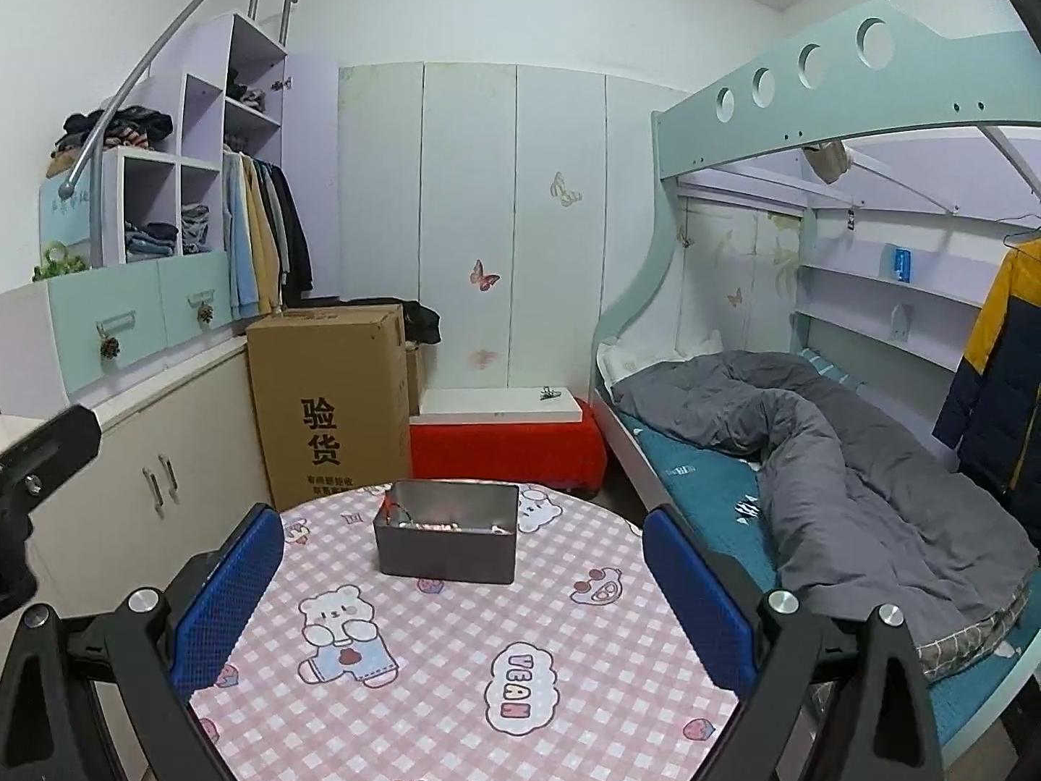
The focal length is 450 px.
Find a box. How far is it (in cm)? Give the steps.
Pixel: (476, 549)
Edge pixels: (374, 527), (517, 534)
Size in pixels = sqrt((517 - 374)^2 + (534 - 527)^2) = 143 px
Physical size: about 14.0 cm
Distance = focal length * physical size / size in pixels = 450 * 14.0 / 143 = 44.1 cm
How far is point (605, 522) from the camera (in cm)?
51.8
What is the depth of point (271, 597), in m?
0.395
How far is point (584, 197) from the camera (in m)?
1.740
